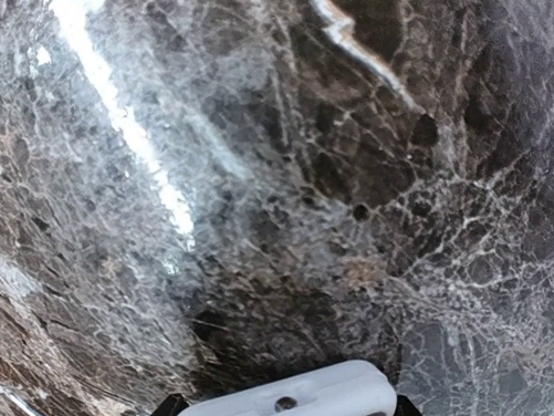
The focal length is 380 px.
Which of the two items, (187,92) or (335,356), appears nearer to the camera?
(187,92)

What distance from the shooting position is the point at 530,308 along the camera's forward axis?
0.08m

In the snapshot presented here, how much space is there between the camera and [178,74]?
0.07 m

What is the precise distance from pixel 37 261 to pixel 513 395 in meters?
0.15

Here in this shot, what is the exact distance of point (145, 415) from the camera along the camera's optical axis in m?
0.10

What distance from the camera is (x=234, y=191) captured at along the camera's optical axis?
76mm

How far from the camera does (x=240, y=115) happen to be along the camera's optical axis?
0.07m

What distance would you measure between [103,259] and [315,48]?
0.218 feet

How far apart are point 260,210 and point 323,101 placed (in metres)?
0.03

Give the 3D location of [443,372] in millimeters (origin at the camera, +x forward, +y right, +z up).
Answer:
(90, 46, -45)

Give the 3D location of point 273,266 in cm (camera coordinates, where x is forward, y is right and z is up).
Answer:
(8.1, -0.1, -1.3)

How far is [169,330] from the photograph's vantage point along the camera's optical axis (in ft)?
0.30

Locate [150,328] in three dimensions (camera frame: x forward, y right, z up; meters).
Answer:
(0.091, -0.033, -0.031)

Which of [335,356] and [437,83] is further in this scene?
[335,356]

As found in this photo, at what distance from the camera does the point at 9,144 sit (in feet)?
0.25

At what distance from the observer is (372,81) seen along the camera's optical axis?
0.216ft

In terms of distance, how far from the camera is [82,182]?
0.08m

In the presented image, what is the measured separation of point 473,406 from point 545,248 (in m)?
0.06

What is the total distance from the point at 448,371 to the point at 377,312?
3.2 cm

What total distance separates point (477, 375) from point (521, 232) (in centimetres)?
4.5
